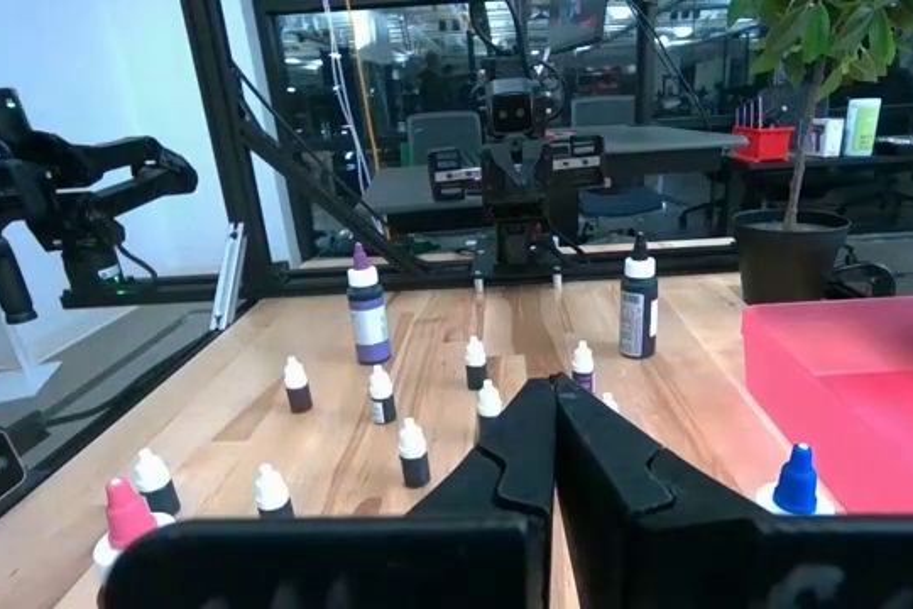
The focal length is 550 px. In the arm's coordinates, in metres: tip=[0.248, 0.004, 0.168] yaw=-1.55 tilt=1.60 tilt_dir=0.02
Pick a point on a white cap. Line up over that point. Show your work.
White cap: pixel (271, 491)
Spot straight below the gripper: below the picture
Gap right in the picture ~ -0.157 m
Gap up in the picture ~ 0.171 m
Picture right, in the arm's axes = (cos(yaw), sin(yaw)) = (cos(-1.55), sin(-1.55)) = (0.021, -1.000)
Picture up, in the arm's axes = (-sin(yaw), cos(yaw)) = (1.000, 0.021)
Move = gap right * picture right + gap up * picture up = -0.157 * (0.021, -1.000) + 0.171 * (1.000, 0.021) = (0.168, 0.161) m
Target = tip + move = (0.248, 0.004) + (0.168, 0.161) = (0.416, 0.165) m
Distance to move = sqrt(0.168**2 + 0.161**2) = 0.233 m
Lined up before the move (within 0.02 m)? 0.233 >= 0.02, so no
